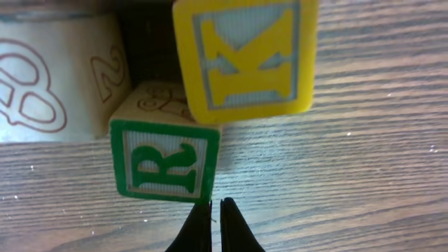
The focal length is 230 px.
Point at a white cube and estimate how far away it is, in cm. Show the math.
Pixel: (66, 82)
Edge pixels: (64, 19), (65, 140)
Span in pixels = √((65 − 64)² + (140 − 19)²) = 121 px
Actual span ≈ 3.0 cm
Distance from the camera = focal length × actual span / span in pixels = 230 × 3.0 / 121 = 5.7 cm
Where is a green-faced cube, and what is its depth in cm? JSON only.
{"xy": [165, 147], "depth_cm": 6.3}
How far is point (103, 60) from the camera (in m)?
0.062
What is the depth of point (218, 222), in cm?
12.7
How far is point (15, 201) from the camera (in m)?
0.114
